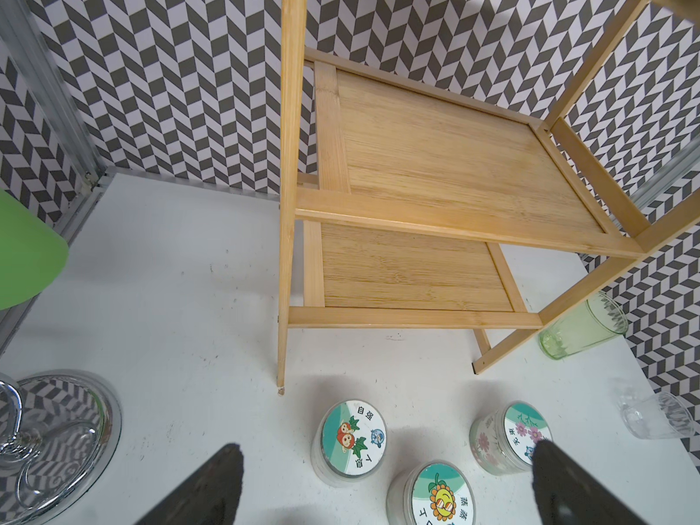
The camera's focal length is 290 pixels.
Judging by eye, the point at (677, 482) is 46 centimetres from the camera.
The camera is separated from the point at (176, 87) by 51 centimetres.
Relative to the camera, the point at (534, 333) sits at a depth of 38 centimetres.
The depth of the point at (386, 35) is 47 centimetres.
